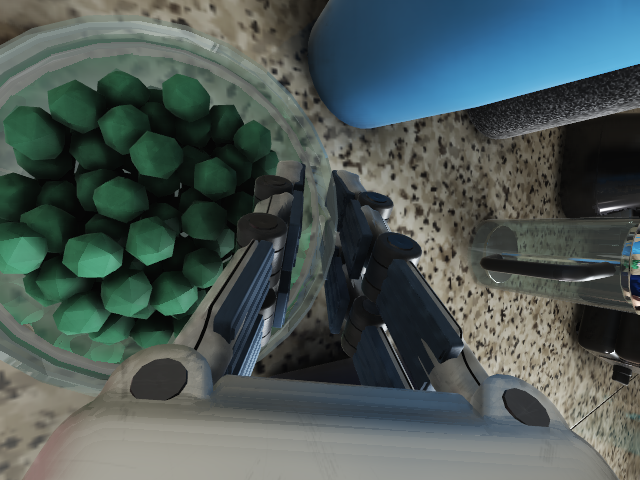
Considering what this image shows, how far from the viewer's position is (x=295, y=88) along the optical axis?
26.8 cm

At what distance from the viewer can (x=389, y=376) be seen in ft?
0.301

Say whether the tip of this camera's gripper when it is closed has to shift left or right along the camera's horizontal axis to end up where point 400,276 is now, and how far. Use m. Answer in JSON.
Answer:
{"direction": "right", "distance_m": 0.025}

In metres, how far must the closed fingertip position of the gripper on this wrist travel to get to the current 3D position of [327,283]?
0.027

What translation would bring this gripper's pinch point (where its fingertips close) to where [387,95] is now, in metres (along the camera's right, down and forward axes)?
(0.051, -0.097, 0.075)

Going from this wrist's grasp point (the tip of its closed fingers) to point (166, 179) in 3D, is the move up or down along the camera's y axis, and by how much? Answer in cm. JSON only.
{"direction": "up", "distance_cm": 2.1}

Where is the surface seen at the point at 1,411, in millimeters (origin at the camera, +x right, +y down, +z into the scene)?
(-183, 98, 181)

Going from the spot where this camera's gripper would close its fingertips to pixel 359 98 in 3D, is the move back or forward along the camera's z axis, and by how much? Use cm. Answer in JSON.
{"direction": "forward", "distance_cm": 9.6}

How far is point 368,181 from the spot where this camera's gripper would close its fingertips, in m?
0.178

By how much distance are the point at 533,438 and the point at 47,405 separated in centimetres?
25.4

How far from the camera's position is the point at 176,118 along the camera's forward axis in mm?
147

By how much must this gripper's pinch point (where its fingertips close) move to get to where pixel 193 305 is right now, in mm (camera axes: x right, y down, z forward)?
(-59, 37, 5)

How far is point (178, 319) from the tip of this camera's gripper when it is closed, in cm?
7.9

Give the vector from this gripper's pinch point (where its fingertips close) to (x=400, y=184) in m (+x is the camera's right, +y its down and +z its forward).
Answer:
(0.088, -0.053, 0.185)

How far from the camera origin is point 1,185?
0.406 feet

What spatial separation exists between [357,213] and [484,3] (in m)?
0.115

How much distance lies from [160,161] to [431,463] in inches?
5.17

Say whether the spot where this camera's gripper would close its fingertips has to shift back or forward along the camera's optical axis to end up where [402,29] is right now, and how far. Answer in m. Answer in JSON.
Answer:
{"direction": "forward", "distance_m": 0.027}

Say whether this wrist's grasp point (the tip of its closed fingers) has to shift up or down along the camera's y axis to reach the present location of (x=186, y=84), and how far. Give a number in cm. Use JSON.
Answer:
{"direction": "up", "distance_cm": 6.1}

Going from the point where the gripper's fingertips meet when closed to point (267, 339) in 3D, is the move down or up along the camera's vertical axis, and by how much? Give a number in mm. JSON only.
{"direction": "down", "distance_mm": 42}
